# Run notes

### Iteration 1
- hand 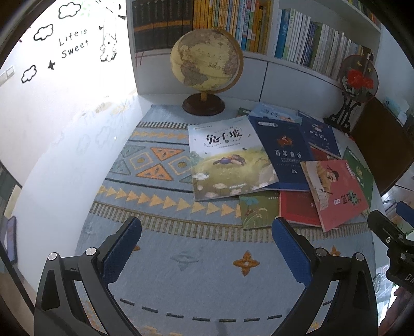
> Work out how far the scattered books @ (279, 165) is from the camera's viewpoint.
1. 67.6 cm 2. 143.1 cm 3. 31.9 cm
3
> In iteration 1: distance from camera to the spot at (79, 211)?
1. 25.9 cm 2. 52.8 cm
1
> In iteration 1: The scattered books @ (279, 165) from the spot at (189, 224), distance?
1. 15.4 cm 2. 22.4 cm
2

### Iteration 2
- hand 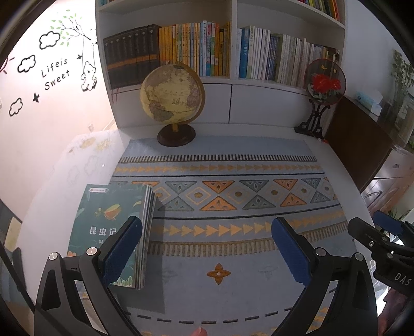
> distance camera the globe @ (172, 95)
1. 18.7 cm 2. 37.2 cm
2
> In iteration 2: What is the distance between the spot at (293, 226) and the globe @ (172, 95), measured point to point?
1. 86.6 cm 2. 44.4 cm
2
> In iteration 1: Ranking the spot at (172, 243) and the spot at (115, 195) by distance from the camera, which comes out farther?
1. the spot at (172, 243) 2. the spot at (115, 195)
2
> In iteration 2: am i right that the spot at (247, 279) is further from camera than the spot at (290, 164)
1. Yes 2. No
2
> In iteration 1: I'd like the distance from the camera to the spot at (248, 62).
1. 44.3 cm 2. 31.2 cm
1
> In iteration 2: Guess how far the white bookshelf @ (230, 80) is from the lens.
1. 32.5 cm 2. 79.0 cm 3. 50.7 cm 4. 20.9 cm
3
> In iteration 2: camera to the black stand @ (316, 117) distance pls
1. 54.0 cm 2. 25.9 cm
1
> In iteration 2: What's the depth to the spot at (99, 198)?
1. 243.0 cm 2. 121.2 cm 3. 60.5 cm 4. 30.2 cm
4
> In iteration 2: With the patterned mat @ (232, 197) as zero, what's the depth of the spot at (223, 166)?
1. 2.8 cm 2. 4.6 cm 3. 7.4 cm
3
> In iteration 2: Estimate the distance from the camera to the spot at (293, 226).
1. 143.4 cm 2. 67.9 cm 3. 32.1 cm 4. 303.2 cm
3
